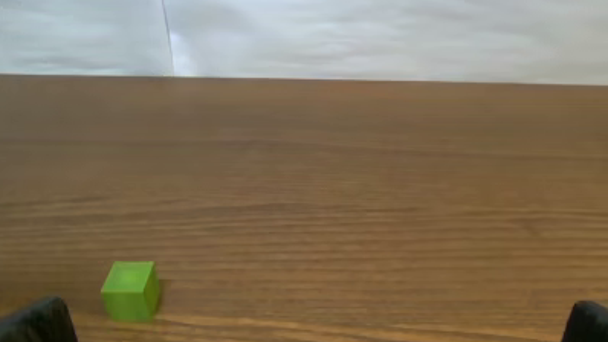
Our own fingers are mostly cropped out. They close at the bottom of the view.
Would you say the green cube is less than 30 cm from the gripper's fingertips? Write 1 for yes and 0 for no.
1

